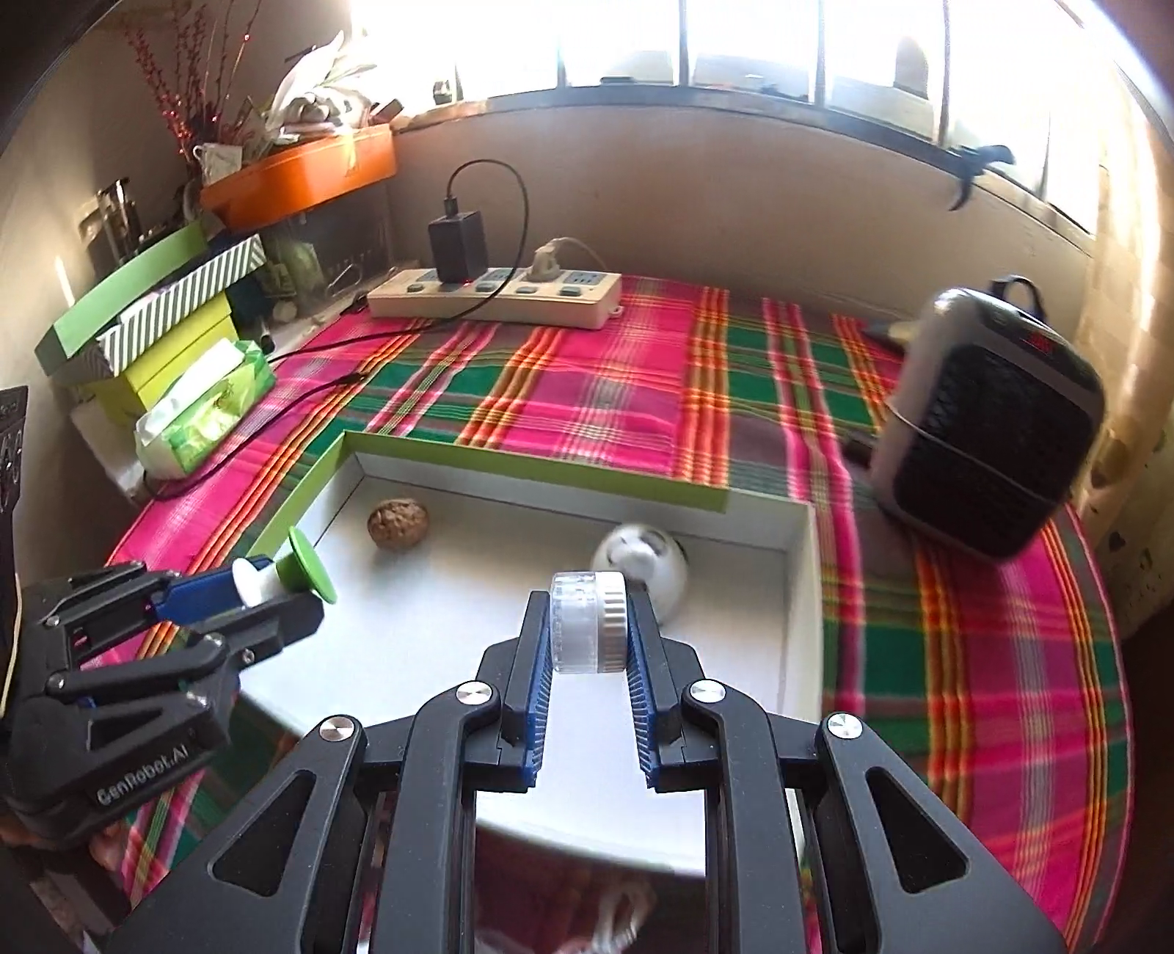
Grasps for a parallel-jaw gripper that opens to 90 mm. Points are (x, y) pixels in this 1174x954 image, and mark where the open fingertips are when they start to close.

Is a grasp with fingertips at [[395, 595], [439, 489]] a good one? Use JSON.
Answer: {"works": false, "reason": "blocked"}

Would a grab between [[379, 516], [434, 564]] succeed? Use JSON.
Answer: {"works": true}

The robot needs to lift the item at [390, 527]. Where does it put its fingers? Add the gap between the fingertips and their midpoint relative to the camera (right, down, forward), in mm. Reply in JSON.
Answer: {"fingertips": [[356, 552], [457, 523]], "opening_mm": 55, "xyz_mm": [-88, 22, 210]}

